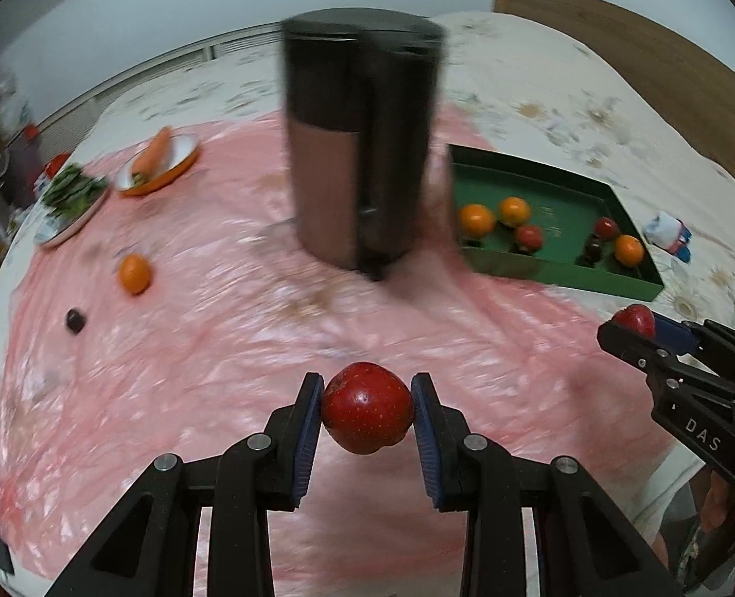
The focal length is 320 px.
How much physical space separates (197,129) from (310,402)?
2.025ft

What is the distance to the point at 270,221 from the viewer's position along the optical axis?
344mm

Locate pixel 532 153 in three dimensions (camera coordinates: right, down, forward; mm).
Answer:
(299, -262, 471)

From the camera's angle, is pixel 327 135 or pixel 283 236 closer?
pixel 327 135

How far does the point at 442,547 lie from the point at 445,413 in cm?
14.3

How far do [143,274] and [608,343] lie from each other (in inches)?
16.03

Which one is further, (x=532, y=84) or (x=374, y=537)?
(x=532, y=84)

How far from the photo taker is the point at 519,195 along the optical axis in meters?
0.39

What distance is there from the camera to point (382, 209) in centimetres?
19.8

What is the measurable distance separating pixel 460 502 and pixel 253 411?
0.18m

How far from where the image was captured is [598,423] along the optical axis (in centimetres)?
19.2

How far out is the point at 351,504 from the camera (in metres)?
0.17

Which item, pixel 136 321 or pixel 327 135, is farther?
pixel 136 321

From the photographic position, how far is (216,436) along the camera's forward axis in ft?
0.64

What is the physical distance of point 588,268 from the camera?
27.6 cm

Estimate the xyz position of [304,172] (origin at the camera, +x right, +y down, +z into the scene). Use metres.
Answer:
(-0.053, -0.106, 0.247)

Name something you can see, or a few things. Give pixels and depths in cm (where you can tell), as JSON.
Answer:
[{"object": "tall dark canister", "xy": [363, 134], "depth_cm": 19.6}, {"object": "red apple", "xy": [367, 407], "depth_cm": 9.6}, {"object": "dark plum", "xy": [74, 320]}, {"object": "pink plastic sheet", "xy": [182, 365], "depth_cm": 23.2}]

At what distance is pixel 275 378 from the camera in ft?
0.75
